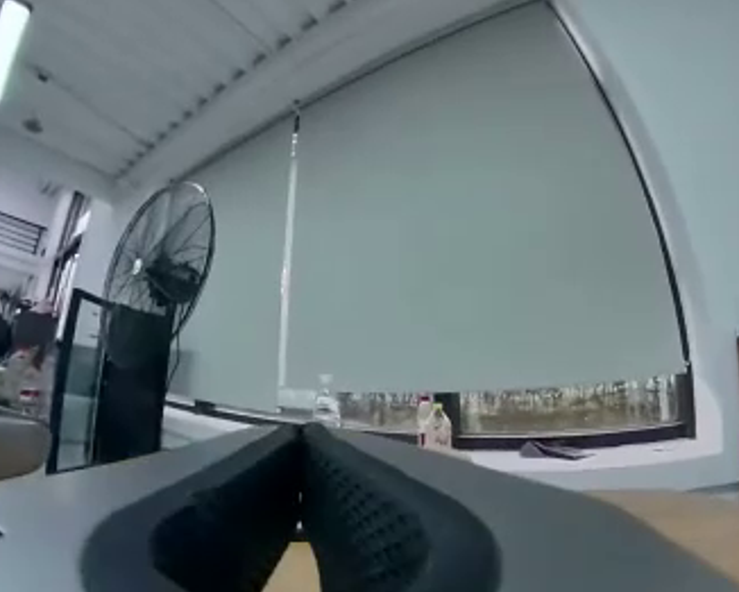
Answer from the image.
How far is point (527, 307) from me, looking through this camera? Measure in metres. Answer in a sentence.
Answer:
Along the camera's viewing axis, point (527, 307) is 1.39 m out.
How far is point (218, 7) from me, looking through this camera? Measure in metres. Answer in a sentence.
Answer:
The distance from the camera to point (218, 7) is 1.76 m.
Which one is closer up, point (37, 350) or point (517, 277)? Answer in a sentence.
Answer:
Of point (37, 350) and point (517, 277), the camera is closer to point (517, 277).
